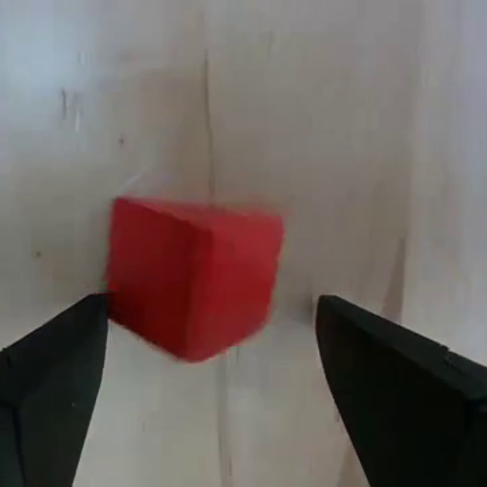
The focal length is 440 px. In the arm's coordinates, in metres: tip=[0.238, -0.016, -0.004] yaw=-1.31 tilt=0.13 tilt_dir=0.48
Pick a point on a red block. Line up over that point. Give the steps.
Red block: at (192, 264)
Going straight down, the gripper lands at: (222, 318)
Gap right in the picture ≈ -0.007 m
Gap up in the picture ≈ 0.018 m
Picture right, in the arm's axes = (cos(yaw), sin(yaw)) = (cos(-1.31), sin(-1.31)) = (0.258, -0.966)
Picture up, in the arm's axes = (-sin(yaw), cos(yaw)) = (0.966, 0.258)
Move = gap right * picture right + gap up * picture up = -0.007 * (0.258, -0.966) + 0.018 * (0.966, 0.258) = (0.016, 0.011) m
New position = tip + move = (0.238, -0.016) + (0.016, 0.011) = (0.254, -0.005) m
Distance to move = sqrt(0.016^2 + 0.011^2) = 0.019 m
Lined up before moving (within 0.02 m)? 0.019 < 0.02, so yes
